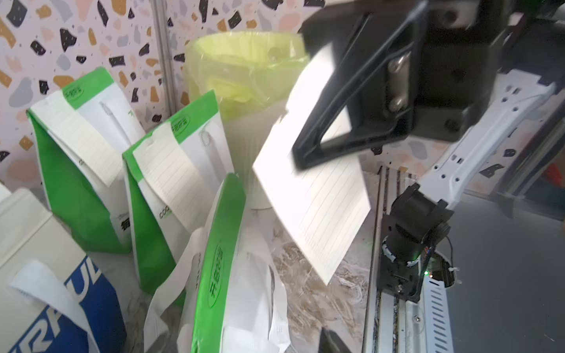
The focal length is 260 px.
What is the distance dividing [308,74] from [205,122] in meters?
0.282

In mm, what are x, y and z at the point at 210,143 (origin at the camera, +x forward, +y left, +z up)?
(391, 110, 45)

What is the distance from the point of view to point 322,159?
13.8 cm

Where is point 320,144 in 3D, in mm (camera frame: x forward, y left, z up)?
(135, -18, 14)

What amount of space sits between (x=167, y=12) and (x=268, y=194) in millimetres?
886

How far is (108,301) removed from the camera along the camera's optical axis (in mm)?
276

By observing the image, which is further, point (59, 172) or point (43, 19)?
point (43, 19)

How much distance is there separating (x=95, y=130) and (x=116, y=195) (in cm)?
10.5

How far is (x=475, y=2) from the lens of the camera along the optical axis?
13.4cm

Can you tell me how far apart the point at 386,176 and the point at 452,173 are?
33.3 cm

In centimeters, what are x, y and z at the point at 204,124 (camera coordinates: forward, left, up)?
(37.8, 11.4, 7.0)

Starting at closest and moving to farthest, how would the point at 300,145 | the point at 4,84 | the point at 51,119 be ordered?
the point at 300,145 < the point at 51,119 < the point at 4,84

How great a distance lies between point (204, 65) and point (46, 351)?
393mm

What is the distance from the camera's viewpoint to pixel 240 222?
0.230 metres

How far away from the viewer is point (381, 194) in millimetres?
720

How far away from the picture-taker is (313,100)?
131 millimetres

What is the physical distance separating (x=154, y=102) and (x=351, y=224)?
33.79 inches

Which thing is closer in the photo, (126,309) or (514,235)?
(126,309)

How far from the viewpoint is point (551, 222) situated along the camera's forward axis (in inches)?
28.75

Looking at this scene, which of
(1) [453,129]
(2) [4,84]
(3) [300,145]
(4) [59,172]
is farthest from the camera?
(2) [4,84]

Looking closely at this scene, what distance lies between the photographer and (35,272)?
7.53 inches

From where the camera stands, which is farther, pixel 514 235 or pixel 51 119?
pixel 514 235

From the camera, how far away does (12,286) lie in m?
0.177
